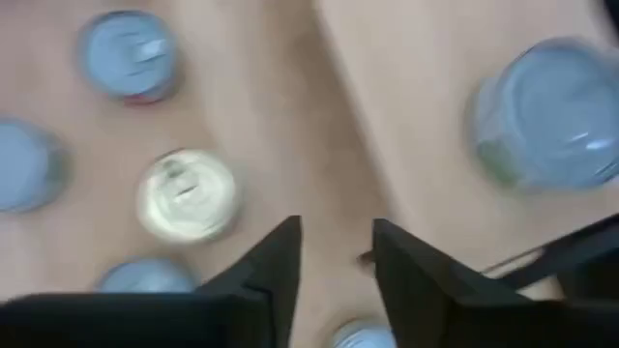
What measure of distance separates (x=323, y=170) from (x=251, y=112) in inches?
3.87

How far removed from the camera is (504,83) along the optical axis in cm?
17.2

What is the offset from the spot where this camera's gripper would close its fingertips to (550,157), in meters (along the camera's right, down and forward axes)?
(0.110, -0.028, 0.046)

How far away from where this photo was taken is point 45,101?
0.308 m

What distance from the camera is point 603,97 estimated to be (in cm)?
16.1

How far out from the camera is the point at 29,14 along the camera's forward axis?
1.035 feet

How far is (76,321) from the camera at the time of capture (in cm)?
3.5

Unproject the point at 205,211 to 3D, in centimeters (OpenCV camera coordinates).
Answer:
(-9.3, 3.0, 27.5)

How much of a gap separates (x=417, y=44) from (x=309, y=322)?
270mm

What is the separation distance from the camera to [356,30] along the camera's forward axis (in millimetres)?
199

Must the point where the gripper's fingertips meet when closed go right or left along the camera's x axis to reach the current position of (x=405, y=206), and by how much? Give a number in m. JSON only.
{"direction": "right", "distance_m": 0.047}

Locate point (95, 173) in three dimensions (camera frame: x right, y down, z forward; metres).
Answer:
(-0.214, -0.003, 0.306)

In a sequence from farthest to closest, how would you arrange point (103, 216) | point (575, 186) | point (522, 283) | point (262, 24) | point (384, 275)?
point (262, 24) > point (103, 216) > point (522, 283) > point (575, 186) > point (384, 275)

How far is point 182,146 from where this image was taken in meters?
0.320

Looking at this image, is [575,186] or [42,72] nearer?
[575,186]

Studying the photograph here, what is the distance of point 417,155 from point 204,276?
0.235 metres

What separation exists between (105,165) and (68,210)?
0.054 m

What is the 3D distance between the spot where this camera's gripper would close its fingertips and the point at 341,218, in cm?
22.7

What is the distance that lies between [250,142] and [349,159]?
10.8cm

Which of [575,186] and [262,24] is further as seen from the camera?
[262,24]

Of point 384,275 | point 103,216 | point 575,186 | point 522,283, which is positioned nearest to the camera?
point 384,275

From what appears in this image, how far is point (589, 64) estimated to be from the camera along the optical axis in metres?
0.160

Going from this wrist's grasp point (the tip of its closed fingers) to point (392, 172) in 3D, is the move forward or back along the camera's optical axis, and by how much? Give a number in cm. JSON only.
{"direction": "forward", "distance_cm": 8.2}

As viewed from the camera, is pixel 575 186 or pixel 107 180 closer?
pixel 575 186

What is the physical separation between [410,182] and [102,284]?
27.1 cm

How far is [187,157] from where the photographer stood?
280 millimetres

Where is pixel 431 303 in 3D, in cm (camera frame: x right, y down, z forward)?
(2.6, 2.7, 6.6)
